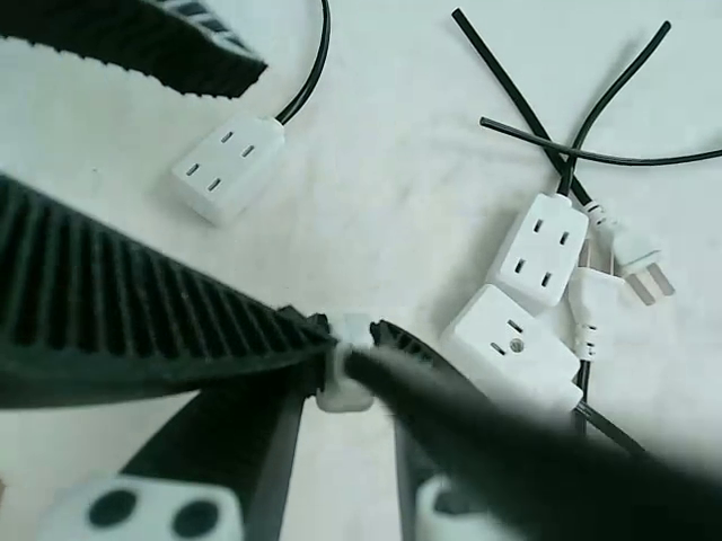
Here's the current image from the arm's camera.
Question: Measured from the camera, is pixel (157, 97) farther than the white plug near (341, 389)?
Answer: Yes

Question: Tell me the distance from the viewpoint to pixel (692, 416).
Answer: About 21.7 centimetres

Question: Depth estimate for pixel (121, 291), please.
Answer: About 7.1 centimetres

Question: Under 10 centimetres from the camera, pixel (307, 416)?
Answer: No

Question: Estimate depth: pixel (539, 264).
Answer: About 21.6 centimetres

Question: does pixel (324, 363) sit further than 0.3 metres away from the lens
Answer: No

